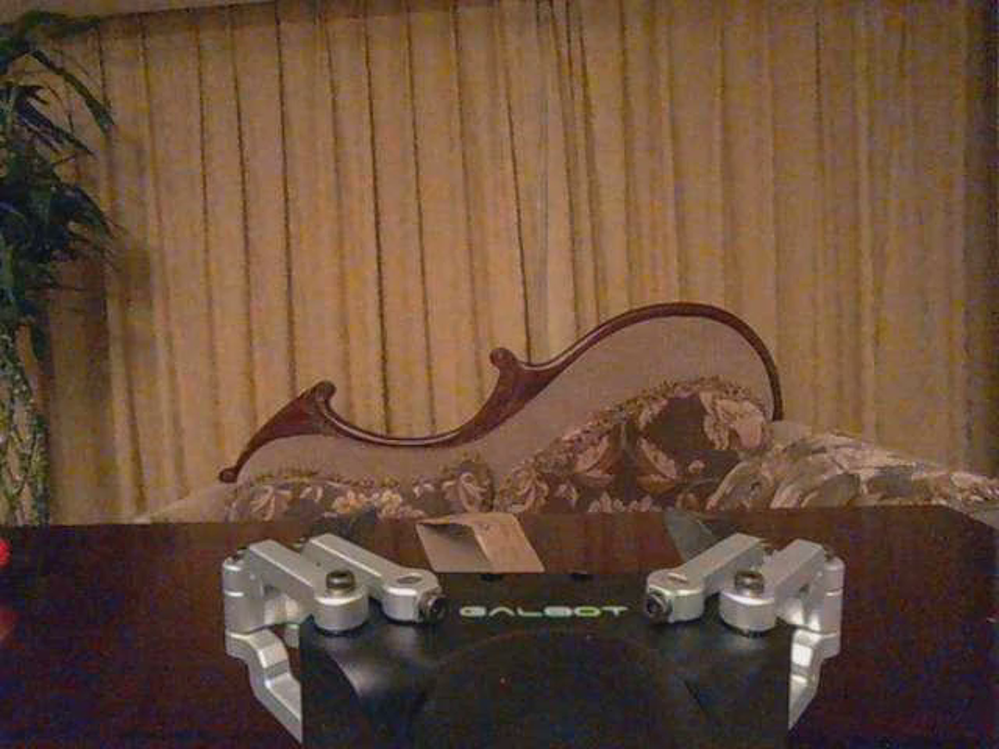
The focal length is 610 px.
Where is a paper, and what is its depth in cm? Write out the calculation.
Pixel: (476, 542)
Opposite edges: (422, 543), (528, 543)
Size in the image = 528 − 422 = 106 px
Physical size ≈ 8.7 cm
Distance = focal length × physical size / size in the image = 610 × 8.7 / 106 = 50.1 cm
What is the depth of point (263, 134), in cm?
237.0
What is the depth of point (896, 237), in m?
2.270
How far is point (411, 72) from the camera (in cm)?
232.8
